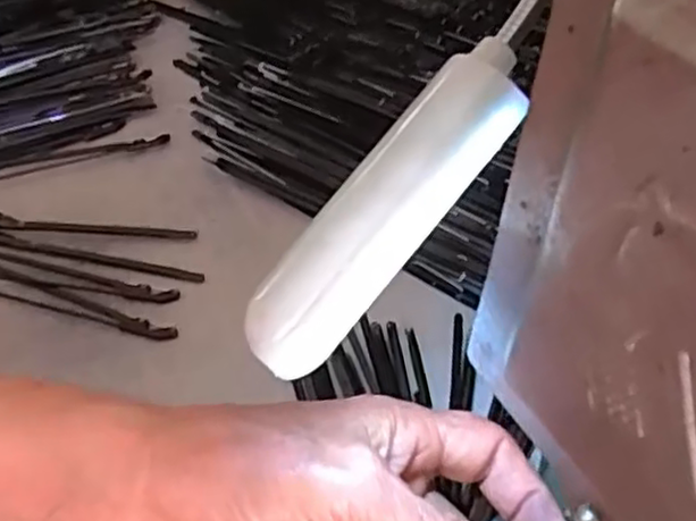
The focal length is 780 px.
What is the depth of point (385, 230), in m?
0.166
